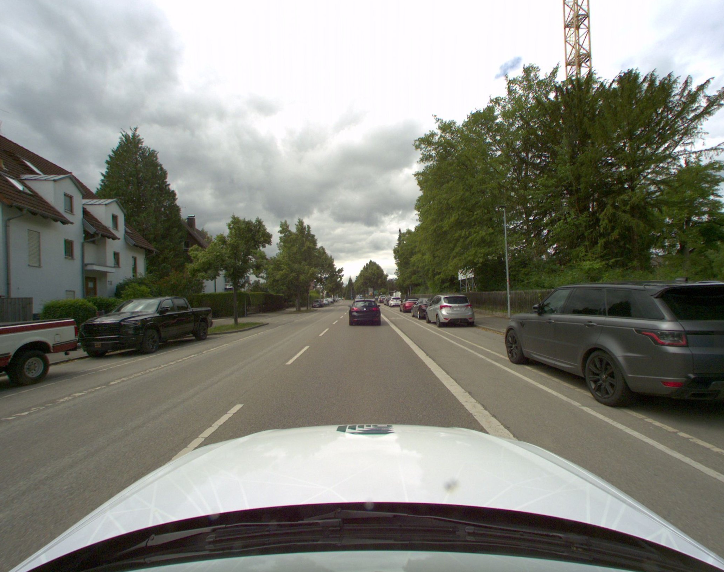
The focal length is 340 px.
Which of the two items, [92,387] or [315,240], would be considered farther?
[315,240]

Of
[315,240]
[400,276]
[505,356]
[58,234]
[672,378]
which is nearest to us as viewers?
[672,378]

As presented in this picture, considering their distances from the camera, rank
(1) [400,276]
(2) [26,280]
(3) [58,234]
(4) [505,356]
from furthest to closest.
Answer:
1. (1) [400,276]
2. (3) [58,234]
3. (2) [26,280]
4. (4) [505,356]

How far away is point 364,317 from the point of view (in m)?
17.6

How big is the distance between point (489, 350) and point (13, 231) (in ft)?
65.0

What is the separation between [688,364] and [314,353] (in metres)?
7.40

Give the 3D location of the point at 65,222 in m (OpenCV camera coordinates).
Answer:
(-14.58, -3.08, 16.78)

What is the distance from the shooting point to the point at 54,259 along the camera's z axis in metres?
17.0

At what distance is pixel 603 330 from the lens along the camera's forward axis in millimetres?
4767

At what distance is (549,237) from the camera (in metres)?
19.6

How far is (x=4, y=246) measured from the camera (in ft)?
46.7

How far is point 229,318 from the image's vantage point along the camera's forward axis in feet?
96.7

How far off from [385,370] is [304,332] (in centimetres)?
883

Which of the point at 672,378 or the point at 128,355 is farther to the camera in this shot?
the point at 128,355

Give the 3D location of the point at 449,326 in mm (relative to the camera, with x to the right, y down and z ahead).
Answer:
(4336, 1974, 16780)

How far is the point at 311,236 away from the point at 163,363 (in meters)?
33.0

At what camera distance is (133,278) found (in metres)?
24.8

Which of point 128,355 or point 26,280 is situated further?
point 26,280

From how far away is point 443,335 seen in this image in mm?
13170

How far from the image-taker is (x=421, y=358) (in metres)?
8.37

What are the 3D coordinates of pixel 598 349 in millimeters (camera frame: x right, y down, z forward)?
(3413, 909, 4930)

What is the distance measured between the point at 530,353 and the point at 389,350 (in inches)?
156

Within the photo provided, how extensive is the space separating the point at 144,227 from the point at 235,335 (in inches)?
884
